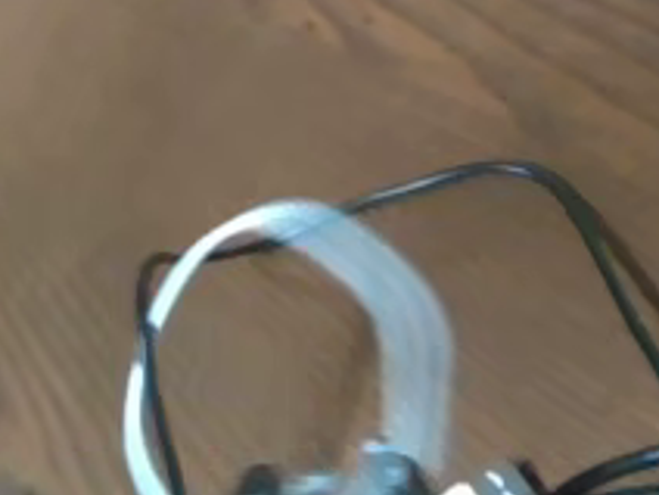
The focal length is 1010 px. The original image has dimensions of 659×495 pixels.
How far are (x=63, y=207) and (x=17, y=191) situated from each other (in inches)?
1.43

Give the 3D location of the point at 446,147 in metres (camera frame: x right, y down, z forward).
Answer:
(0.037, -0.032, 0.322)

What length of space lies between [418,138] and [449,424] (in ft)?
0.329

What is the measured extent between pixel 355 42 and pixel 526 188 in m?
0.104

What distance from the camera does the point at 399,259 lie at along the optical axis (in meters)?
0.309

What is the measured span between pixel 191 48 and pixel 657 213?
8.75 inches

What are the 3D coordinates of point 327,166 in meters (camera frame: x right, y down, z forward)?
(-0.001, -0.028, 0.344)

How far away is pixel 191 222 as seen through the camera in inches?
14.41

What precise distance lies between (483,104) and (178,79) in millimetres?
148

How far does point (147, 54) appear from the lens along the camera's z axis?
1.432 feet

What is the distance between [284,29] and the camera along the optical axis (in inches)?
15.55

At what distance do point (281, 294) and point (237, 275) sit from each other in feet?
0.071

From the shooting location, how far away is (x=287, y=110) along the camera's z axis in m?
0.370

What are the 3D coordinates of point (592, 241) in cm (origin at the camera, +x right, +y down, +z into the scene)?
(7.1, -0.2, 27.6)

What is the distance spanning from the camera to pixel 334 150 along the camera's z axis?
13.66 inches

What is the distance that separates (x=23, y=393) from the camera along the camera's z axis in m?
0.368

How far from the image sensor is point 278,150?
0.361m

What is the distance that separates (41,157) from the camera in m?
0.438
